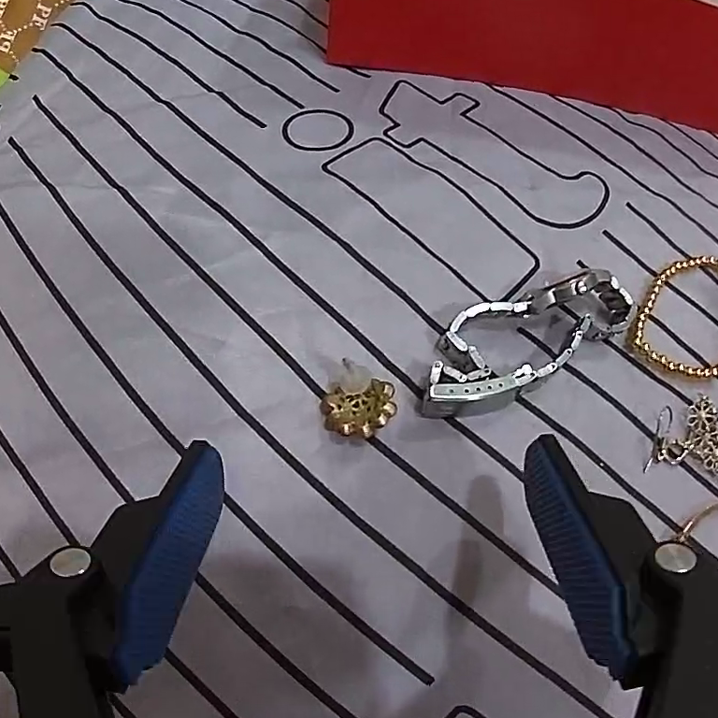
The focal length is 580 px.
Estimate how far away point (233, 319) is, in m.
0.156
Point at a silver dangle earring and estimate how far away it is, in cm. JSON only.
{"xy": [696, 439], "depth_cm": 14.9}
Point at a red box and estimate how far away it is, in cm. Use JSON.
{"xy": [542, 37], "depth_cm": 21.2}
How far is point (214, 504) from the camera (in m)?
0.109
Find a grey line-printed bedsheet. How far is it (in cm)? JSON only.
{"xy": [182, 266], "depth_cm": 16.4}
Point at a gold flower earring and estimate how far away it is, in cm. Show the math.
Pixel: (355, 407)
Edges: (325, 388), (389, 420)
Apparent span = sqrt((389 - 325)**2 + (420 - 388)**2) = 72 px
Physical span ~ 1.9 cm
Depth = focal length * physical span / apparent span = 580 * 1.9 / 72 = 15.3 cm
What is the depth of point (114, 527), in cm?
8.2
